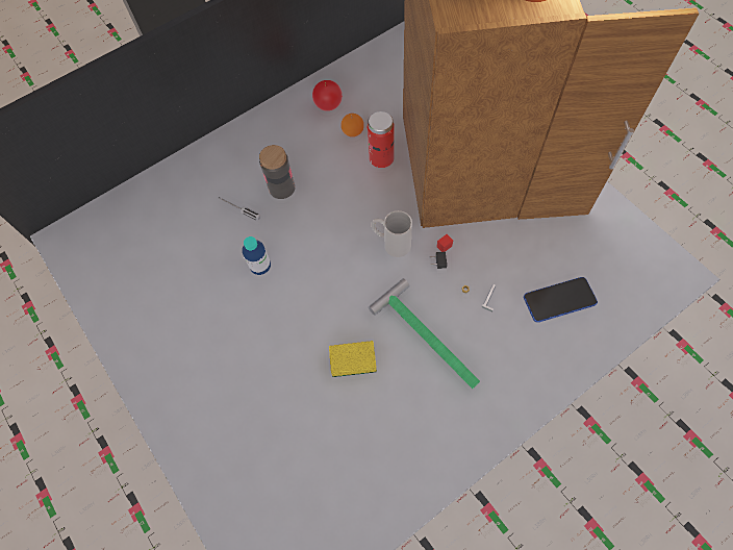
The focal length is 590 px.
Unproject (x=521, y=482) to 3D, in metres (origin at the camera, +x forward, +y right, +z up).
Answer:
(1.922, 0.502, -0.675)

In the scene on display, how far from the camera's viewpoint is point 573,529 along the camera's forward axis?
6.083ft

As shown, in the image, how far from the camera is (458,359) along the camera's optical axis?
132.8 centimetres

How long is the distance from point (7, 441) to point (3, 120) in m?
1.285

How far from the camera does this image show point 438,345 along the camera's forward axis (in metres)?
1.340

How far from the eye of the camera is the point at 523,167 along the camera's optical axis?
131.3 cm

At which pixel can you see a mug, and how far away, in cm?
(396,225), 145.8 cm

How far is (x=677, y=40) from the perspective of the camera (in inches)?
39.49

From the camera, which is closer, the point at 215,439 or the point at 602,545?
the point at 215,439

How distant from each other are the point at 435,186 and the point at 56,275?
96.6 cm

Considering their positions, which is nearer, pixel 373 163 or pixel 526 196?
pixel 526 196

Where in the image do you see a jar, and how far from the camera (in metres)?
(277, 171), 1.450 metres

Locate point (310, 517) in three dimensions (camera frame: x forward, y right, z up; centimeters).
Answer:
(121.5, -11.4, -49.7)

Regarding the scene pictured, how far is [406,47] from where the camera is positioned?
139.3 centimetres

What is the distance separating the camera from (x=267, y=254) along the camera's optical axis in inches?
56.49

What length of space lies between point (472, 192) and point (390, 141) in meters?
0.265

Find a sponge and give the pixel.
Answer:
(352,358)

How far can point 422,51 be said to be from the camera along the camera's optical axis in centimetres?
114.2

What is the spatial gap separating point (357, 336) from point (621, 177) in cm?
158.1

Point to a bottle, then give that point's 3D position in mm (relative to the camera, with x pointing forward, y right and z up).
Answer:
(255, 255), at (1390, -259, 45)

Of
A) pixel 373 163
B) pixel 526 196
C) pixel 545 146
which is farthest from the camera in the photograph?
pixel 373 163
